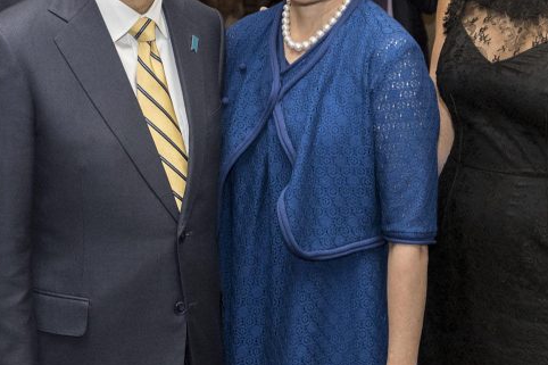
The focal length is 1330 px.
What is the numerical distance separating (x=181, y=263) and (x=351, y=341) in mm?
347

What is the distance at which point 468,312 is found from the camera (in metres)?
2.65

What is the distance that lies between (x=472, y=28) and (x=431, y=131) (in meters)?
0.37

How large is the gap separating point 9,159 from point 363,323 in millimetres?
702

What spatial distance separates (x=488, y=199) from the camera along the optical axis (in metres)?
2.57

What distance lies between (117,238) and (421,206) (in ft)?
1.72

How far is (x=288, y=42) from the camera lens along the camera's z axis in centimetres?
244

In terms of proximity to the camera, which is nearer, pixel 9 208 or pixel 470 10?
pixel 9 208

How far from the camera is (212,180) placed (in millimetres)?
2355

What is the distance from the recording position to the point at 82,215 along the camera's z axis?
7.25ft

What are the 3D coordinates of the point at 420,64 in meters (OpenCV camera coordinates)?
(0.25, -0.21, 2.33)

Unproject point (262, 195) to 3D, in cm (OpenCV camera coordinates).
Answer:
(-2, 2, 242)

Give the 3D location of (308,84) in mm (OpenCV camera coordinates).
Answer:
(62, -174, 2369)

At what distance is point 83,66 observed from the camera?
2.20m

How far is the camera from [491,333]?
2618 mm

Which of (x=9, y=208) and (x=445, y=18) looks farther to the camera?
(x=445, y=18)

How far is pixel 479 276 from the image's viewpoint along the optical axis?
2624 millimetres

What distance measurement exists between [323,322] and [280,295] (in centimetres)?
9

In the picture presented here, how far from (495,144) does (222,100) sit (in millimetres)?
528

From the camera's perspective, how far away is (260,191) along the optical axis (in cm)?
241
